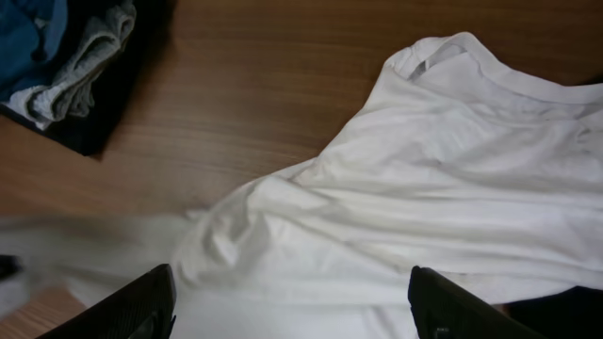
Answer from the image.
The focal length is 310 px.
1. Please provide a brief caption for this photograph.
White fabric on a wooden surface
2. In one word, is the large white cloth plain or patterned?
Plain
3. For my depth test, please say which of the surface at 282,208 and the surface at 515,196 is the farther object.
the surface at 282,208
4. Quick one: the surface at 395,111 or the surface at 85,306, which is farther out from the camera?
the surface at 85,306
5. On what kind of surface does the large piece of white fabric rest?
The white fabric rests on a brown wooden surface.
